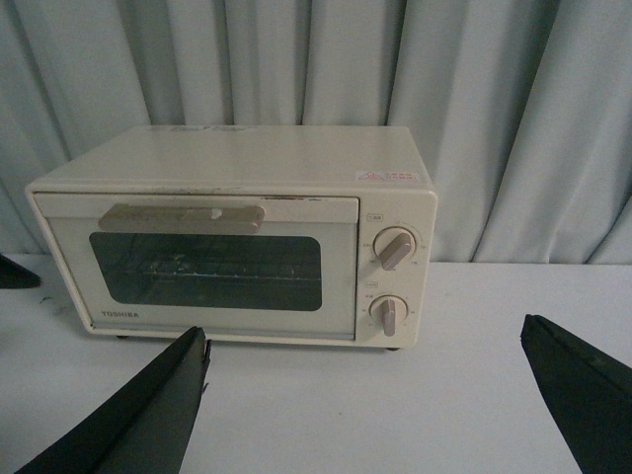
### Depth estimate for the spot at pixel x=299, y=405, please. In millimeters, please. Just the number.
385

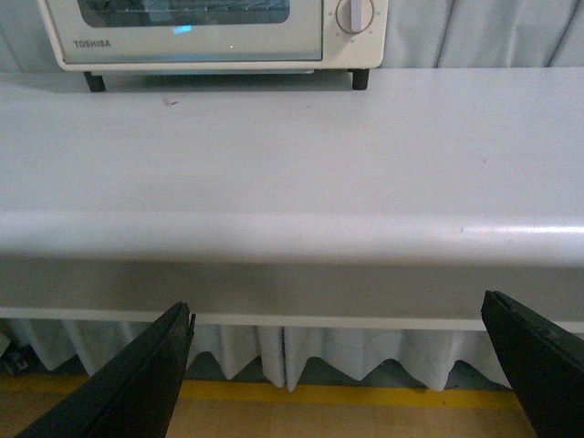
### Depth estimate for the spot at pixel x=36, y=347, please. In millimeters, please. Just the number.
860

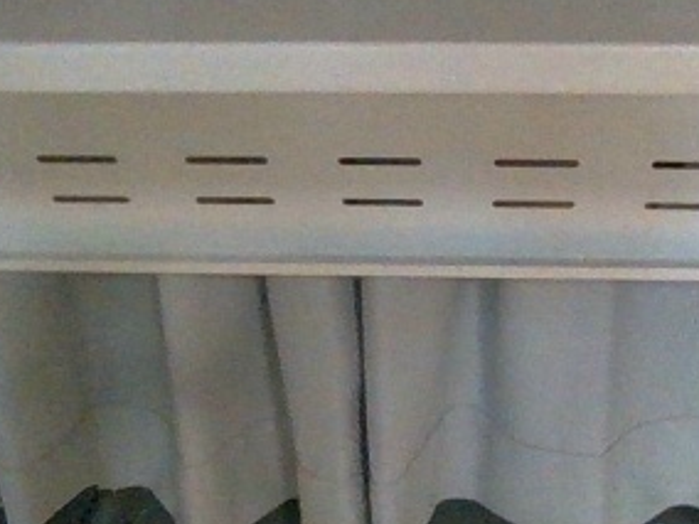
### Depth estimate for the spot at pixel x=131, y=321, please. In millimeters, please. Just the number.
748

